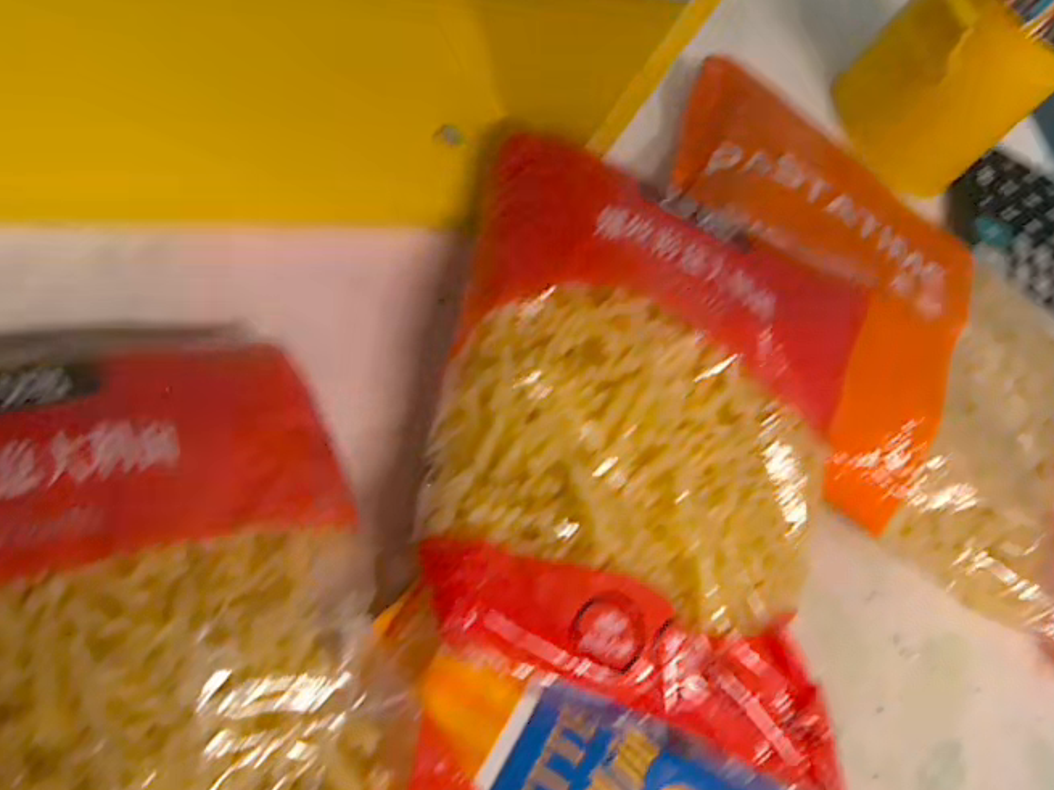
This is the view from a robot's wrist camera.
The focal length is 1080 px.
Which image half, left or right, should the arm drop a lid in so it is on the other side from the part of the bag located at (x=24, y=729)? right
Which side of the frame, left or right, holds the bag located at (x=24, y=729)? left
